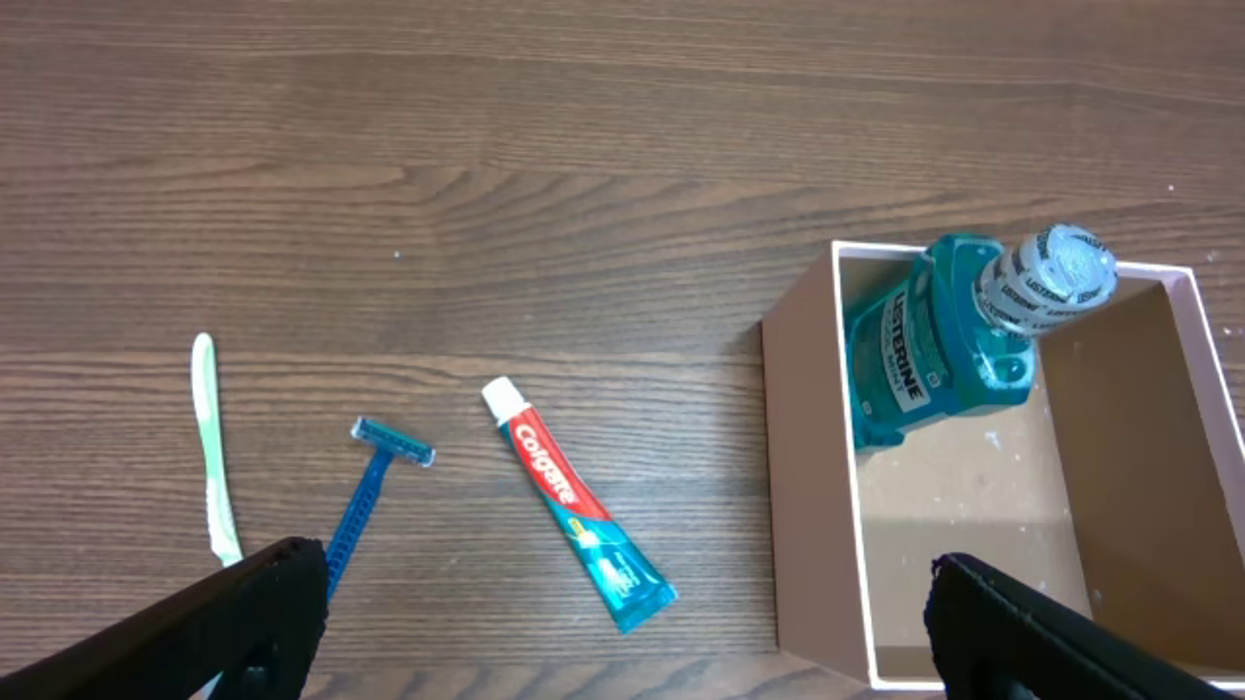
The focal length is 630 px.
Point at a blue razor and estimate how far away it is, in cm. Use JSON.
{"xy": [395, 446], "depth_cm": 31.9}
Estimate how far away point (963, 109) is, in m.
0.453
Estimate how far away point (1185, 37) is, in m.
0.502
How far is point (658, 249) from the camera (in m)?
0.389
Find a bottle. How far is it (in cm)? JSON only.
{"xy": [940, 339], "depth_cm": 25.4}
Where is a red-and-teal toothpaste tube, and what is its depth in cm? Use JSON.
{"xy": [637, 592], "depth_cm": 31.7}
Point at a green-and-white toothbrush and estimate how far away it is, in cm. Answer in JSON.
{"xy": [222, 533], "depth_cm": 30.6}
